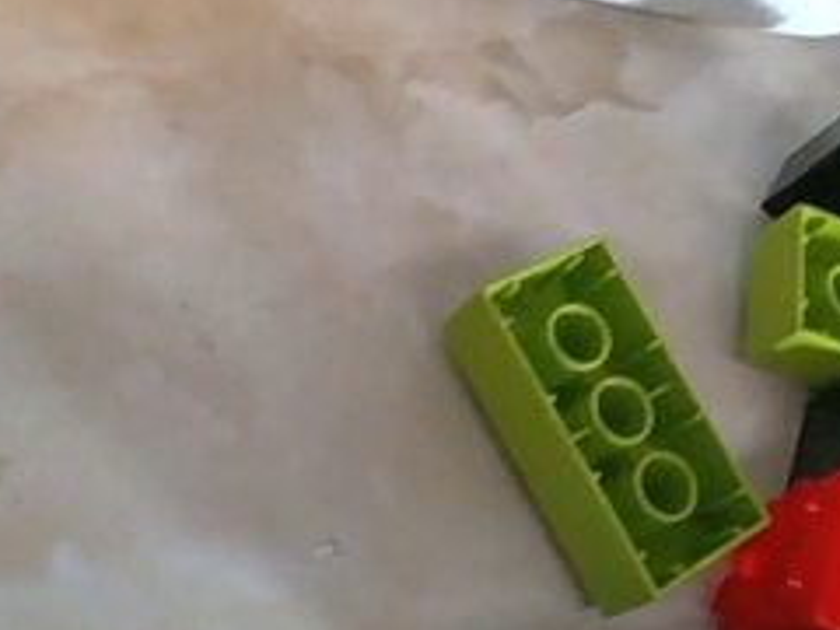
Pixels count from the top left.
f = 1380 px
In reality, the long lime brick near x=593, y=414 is 3.7 centimetres wide.
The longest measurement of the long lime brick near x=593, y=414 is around 6.5 centimetres.
